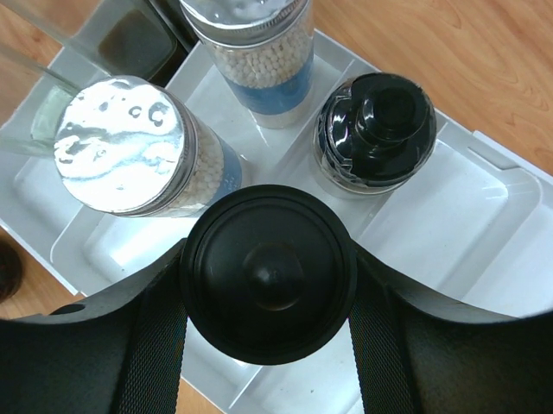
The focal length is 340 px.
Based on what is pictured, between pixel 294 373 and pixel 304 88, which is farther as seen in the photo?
pixel 294 373

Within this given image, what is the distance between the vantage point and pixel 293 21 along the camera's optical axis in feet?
0.460

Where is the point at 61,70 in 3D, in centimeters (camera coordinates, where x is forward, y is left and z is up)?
(26.6, 17.0, 10.9)

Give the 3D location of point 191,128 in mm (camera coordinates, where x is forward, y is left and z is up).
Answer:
(139, 34, 32)

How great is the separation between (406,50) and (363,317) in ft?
0.799

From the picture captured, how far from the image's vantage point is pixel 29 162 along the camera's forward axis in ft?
0.978

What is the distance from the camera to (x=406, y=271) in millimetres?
263

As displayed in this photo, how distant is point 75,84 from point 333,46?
215 millimetres

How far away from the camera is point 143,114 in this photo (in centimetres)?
13.1

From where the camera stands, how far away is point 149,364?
0.290ft

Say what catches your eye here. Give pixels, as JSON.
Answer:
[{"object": "black-capped clear jar", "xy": [268, 274]}]

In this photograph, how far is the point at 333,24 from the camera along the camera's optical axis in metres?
0.280

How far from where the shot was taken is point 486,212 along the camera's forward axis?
0.258 metres

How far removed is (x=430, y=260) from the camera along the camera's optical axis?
0.856ft

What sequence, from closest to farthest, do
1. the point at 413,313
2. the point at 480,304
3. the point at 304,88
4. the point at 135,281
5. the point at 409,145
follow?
the point at 413,313
the point at 135,281
the point at 409,145
the point at 304,88
the point at 480,304

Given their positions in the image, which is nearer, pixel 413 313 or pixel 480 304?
pixel 413 313

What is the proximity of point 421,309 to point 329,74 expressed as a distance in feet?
0.783

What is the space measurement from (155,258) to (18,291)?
0.137 meters
